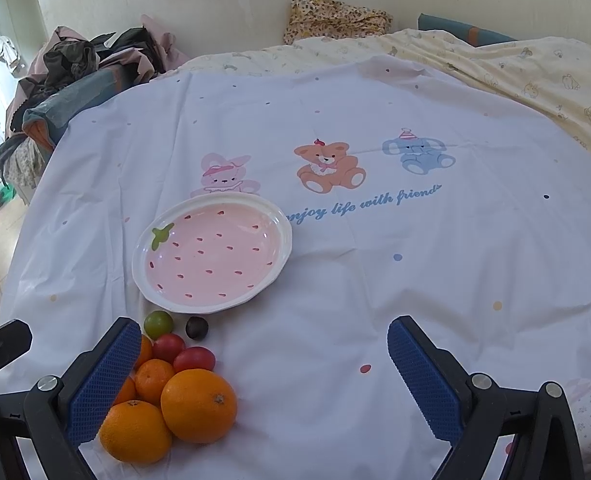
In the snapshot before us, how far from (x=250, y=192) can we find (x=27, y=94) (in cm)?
84.7

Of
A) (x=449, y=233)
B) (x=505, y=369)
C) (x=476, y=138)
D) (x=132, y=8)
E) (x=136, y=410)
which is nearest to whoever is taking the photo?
(x=136, y=410)

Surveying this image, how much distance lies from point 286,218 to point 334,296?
0.119 metres

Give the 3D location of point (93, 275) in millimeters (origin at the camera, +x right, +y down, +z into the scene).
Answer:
(-260, 48, 321)

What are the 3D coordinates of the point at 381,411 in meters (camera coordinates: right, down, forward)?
(0.072, 0.139, 0.207)

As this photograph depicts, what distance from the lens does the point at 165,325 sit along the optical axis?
27.6cm

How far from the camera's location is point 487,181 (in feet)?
1.290

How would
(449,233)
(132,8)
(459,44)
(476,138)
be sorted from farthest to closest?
(132,8), (459,44), (476,138), (449,233)

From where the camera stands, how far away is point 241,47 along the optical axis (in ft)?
4.533

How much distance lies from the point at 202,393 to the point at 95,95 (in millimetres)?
784

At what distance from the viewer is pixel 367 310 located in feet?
0.942

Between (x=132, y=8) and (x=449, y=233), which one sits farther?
(x=132, y=8)

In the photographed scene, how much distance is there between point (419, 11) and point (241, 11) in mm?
985

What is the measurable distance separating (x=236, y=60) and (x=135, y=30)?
0.653 m

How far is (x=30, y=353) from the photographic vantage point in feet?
0.738

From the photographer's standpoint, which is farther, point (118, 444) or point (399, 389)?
point (399, 389)

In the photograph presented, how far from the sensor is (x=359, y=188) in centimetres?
41.9

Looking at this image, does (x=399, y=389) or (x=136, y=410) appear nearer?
(x=136, y=410)

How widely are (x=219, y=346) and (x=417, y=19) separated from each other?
1810mm

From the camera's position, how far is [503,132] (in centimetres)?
49.4

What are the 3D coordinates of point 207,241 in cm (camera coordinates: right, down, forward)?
(-11.7, 0.2, 38.4)

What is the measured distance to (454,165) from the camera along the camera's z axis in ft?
1.408

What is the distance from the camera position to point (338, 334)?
10.69 inches
